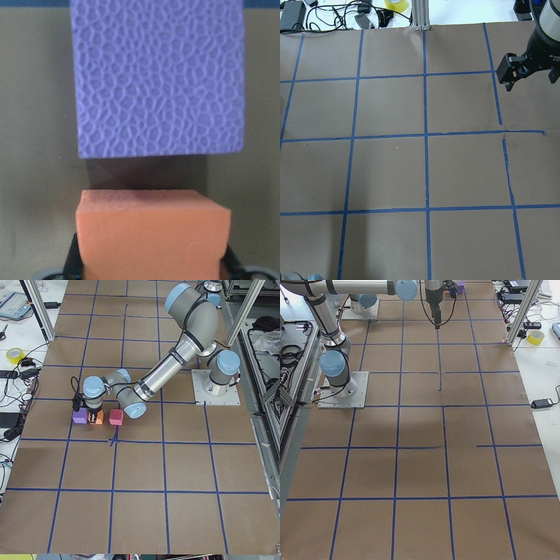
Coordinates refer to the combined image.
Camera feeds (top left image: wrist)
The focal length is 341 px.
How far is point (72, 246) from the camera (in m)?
0.140
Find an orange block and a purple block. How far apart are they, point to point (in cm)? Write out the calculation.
Orange block: at (150, 263), depth ≈ 12.7 cm
Purple block: at (160, 75), depth ≈ 11.5 cm
Gap across the image ≈ 6.7 cm
Depth gap = 12.7 - 11.5 = 1.2 cm
Total distance = sqrt(gap across the image^2 + depth gap^2) = sqrt(6.7^2 + 1.2^2) = 6.8 cm
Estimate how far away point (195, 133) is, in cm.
11.8
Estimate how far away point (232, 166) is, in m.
0.190
